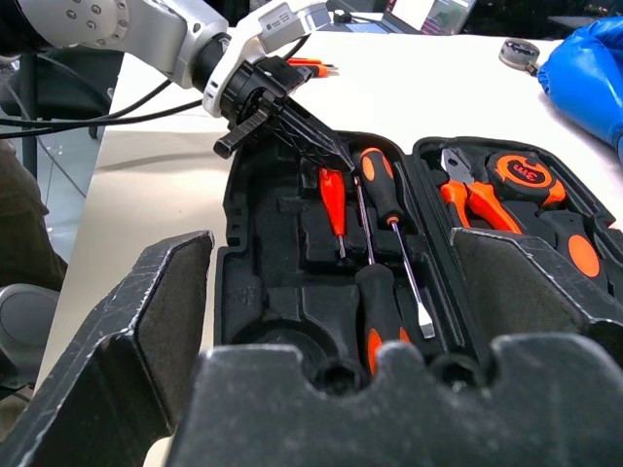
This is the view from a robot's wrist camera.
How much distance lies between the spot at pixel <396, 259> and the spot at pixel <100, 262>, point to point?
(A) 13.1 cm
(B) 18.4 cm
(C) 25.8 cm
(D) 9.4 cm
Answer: (B) 18.4 cm
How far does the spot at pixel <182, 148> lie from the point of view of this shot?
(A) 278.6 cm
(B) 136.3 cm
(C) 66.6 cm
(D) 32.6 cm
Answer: (D) 32.6 cm
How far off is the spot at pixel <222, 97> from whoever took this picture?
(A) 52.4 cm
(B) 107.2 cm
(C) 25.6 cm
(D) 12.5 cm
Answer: (C) 25.6 cm
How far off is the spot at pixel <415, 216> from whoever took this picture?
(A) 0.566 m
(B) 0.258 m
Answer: (B) 0.258 m
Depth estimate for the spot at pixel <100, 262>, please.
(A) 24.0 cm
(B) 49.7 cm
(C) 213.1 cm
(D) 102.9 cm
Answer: (A) 24.0 cm
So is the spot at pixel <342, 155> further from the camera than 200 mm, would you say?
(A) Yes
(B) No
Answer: (A) Yes
